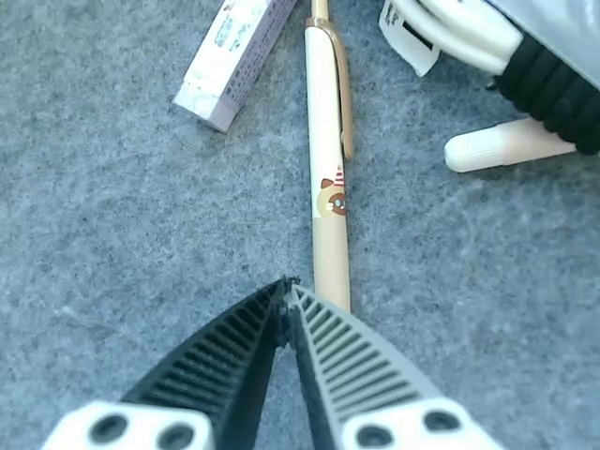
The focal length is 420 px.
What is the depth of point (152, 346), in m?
0.15
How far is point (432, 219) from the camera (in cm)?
13.3
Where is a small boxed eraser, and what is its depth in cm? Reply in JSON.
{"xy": [235, 55], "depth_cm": 13.9}
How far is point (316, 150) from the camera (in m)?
0.14
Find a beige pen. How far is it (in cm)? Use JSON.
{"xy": [328, 179], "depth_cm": 13.4}
